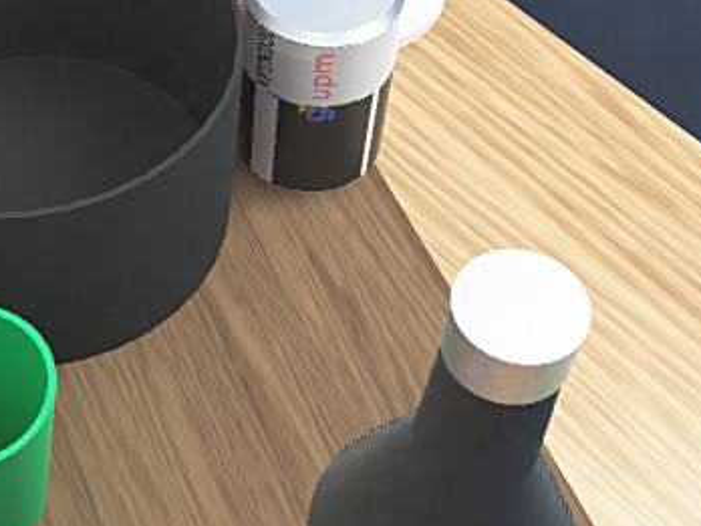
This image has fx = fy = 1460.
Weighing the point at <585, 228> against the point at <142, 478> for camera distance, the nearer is the point at <142, 478>.
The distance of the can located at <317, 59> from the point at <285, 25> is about 21 millimeters.
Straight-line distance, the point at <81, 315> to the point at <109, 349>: 38 millimeters.
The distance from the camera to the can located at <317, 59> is 640 millimeters.
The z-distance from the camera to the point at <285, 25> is 634 millimeters.
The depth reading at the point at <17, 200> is 696 millimeters.
